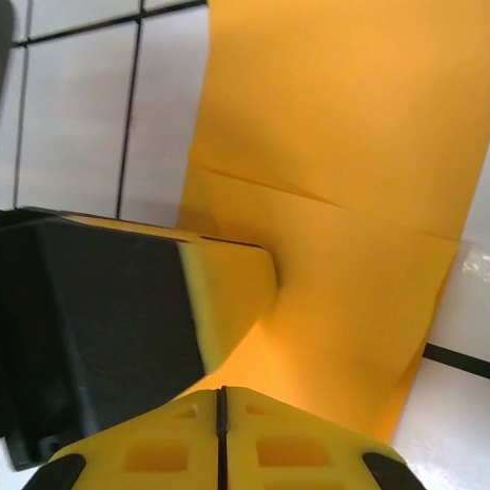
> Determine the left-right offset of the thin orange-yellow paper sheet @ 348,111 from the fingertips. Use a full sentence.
The lateral move that lines the hand up with the thin orange-yellow paper sheet @ 348,111 is 3.6 centimetres to the right.
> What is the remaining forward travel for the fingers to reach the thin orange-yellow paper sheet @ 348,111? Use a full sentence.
The forward distance from the fingertips along the approach axis to the thin orange-yellow paper sheet @ 348,111 is 5.7 centimetres.
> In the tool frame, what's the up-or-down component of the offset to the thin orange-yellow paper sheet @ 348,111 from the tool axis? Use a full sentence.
In the gripper frame, the vertical correction needed to align with the thin orange-yellow paper sheet @ 348,111 is 5.7 centimetres up.
